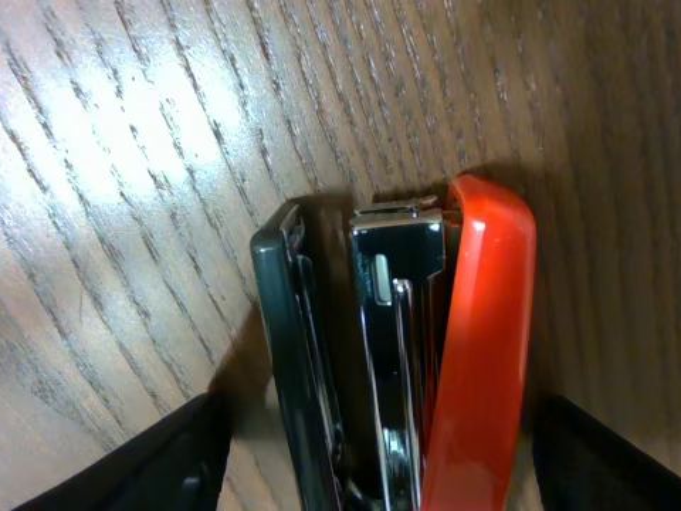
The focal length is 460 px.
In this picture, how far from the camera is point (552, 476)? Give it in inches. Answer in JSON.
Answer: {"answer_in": 3.3}
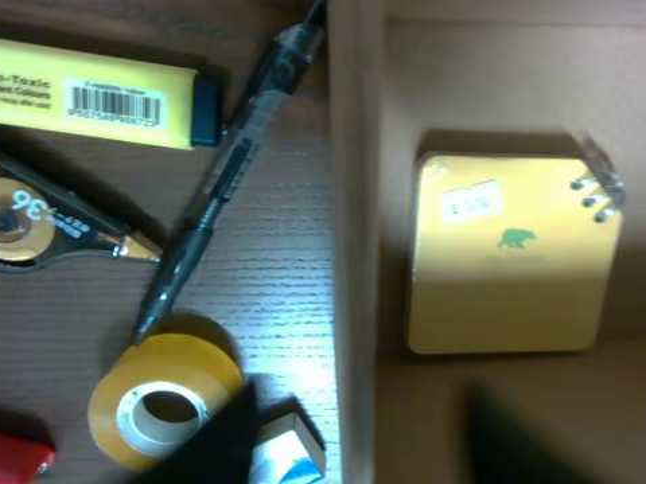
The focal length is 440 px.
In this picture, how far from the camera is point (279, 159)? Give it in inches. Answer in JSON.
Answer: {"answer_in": 6.3}
